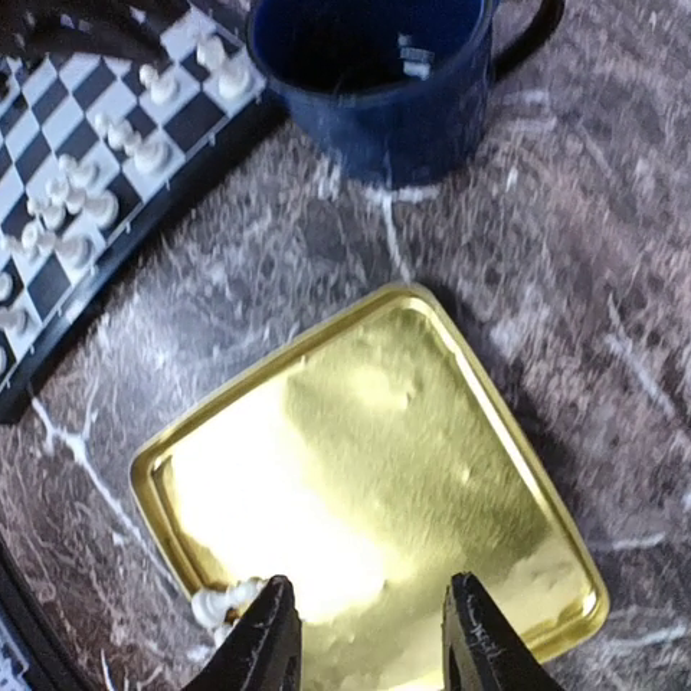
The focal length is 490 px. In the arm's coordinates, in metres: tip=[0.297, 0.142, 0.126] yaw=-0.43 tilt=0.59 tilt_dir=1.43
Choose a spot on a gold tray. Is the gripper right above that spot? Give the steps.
Gold tray: pixel (398, 475)
Where the gripper would land: (421, 498)
Offset right in the picture ≈ -0.010 m
Offset up in the picture ≈ 0.010 m
Picture right, in the arm's axes = (cos(yaw), sin(yaw)) = (cos(-0.43), sin(-0.43)) = (0.909, -0.417)
Picture up, in the arm's axes = (-sin(yaw), cos(yaw)) = (0.417, 0.909)
Move = offset right × picture right + offset up × picture up = -0.010 × (0.909, -0.417) + 0.010 × (0.417, 0.909) = (-0.005, 0.013) m
Goal = tip + move = (0.297, 0.142) + (-0.005, 0.013) = (0.292, 0.155) m
Length of the move = √((-0.005)² + 0.013²) = 0.014 m
Lined up (within 0.02 m)? 0.014 < 0.02, so yes
